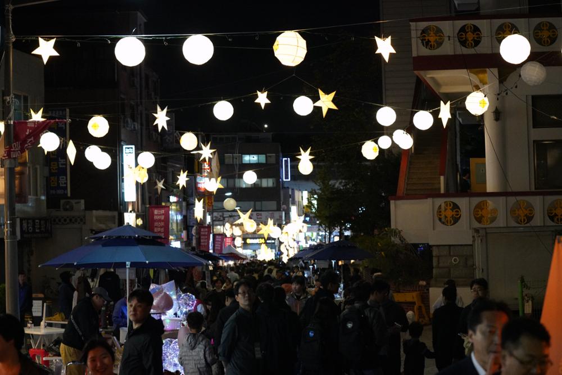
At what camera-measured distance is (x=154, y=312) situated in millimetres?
13258

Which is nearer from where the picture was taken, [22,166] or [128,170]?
[22,166]

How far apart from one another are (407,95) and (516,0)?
13947 mm

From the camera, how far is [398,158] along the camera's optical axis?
3697 cm

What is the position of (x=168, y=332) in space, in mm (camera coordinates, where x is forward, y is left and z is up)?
(12789, 1724, -2229)

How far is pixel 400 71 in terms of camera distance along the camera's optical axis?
3838cm

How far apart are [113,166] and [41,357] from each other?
3341 cm

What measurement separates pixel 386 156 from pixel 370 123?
1.71 meters

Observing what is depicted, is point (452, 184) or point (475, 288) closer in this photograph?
point (475, 288)

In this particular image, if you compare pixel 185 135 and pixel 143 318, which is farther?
pixel 185 135

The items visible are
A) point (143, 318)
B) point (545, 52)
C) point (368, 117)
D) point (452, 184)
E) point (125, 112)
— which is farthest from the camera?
point (125, 112)

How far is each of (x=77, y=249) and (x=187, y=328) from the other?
3.84 meters

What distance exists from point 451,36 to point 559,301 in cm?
1721

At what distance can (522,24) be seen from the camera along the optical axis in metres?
21.5

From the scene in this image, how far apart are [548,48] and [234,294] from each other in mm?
13543

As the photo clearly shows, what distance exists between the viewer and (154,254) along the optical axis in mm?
12836

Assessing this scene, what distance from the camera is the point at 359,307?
32.7ft

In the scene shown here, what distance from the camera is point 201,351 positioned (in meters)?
9.90

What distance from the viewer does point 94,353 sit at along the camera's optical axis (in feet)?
18.6

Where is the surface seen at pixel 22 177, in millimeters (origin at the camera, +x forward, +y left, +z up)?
(31734, 9872, 386)

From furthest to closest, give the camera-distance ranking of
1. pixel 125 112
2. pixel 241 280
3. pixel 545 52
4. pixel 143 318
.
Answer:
pixel 125 112
pixel 545 52
pixel 241 280
pixel 143 318

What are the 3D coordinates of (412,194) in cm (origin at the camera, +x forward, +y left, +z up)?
(3016, -478, -24)

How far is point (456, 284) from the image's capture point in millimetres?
22391
